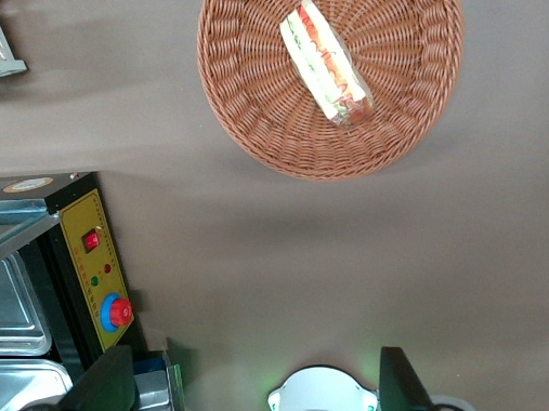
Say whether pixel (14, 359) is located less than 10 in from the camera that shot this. no
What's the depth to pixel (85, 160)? 62.6 cm.
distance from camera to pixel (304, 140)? Looks like 55.0 cm.
